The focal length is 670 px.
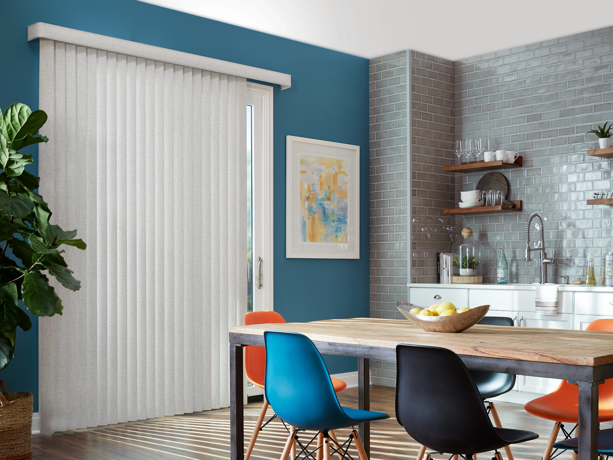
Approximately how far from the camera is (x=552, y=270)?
537cm

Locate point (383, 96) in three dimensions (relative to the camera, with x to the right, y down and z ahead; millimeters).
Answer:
(687, -1184, 5916)

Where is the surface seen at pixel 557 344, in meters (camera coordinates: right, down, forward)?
(0.84, 0.39, 2.24)

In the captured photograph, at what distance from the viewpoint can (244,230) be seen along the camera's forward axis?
16.5 ft

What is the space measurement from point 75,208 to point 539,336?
292cm

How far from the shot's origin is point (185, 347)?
4.67 meters

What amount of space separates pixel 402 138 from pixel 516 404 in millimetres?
2344

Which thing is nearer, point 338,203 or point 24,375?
point 24,375

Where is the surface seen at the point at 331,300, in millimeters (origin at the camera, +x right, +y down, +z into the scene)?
(218, 605, 5682)

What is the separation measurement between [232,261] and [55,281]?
4.22 feet

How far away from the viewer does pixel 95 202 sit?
4.29m

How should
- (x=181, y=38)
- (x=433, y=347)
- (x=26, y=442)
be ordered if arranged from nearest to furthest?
(x=433, y=347), (x=26, y=442), (x=181, y=38)

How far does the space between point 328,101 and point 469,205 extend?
4.96 ft

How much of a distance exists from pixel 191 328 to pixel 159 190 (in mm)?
995

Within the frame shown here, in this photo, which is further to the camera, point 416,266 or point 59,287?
point 416,266

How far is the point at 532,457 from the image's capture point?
354 centimetres

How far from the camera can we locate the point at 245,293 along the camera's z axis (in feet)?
16.4

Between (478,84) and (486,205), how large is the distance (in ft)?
3.65

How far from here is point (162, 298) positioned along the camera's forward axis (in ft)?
15.0

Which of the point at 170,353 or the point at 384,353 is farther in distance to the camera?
the point at 170,353

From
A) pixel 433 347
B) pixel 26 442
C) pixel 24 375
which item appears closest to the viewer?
pixel 433 347

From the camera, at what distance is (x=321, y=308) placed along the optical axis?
5.60 metres

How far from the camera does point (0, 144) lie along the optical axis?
3.47 metres
